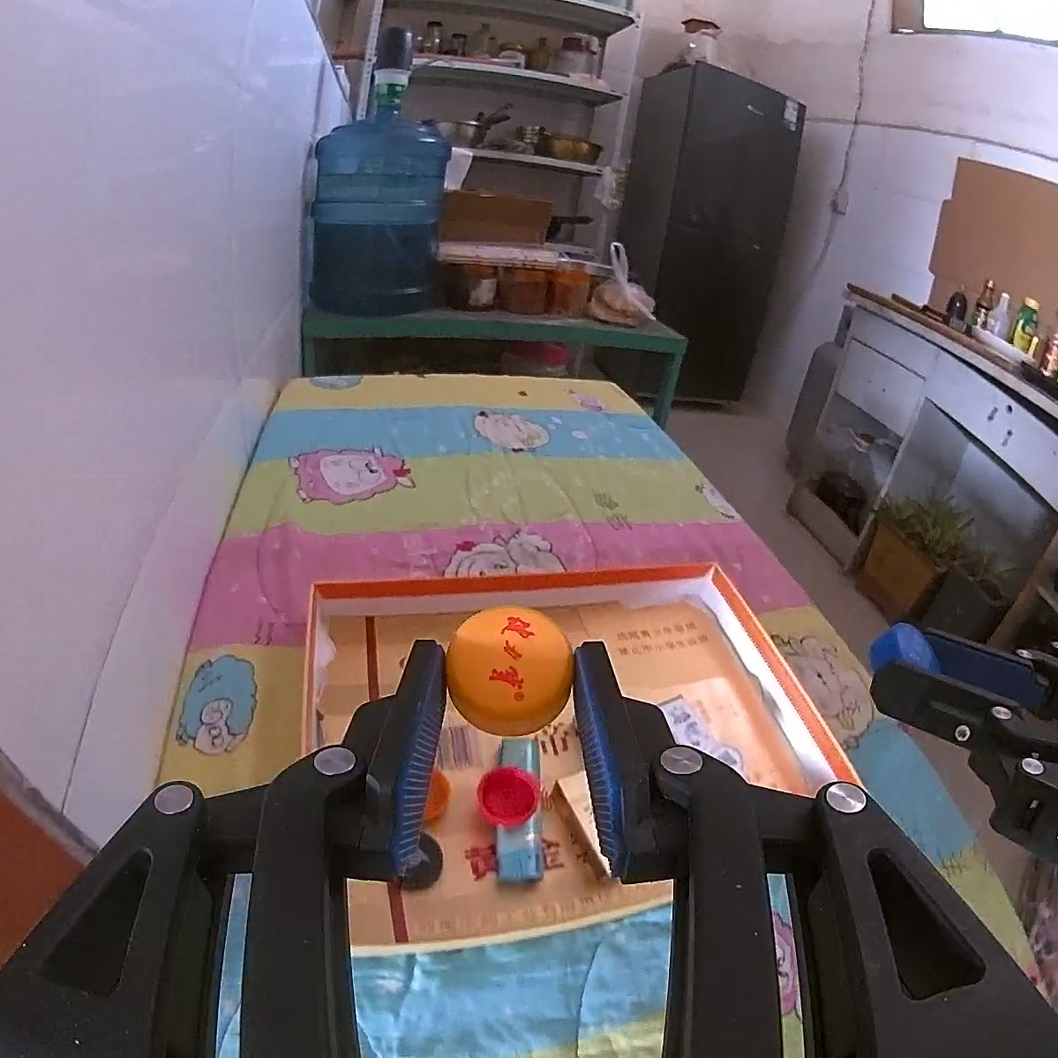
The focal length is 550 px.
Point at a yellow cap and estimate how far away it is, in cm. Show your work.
Pixel: (506, 661)
Endpoints: (509, 606), (509, 735)
Size in the image = 735 − 606 = 129 px
Actual size ≈ 3.0 cm
Distance = focal length × actual size ÷ size in the image = 550 × 3.0 ÷ 129 = 12.8 cm
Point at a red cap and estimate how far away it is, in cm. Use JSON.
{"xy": [511, 792], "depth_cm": 24.3}
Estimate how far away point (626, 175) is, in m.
1.845
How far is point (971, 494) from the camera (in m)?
1.175
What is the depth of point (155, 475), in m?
0.286
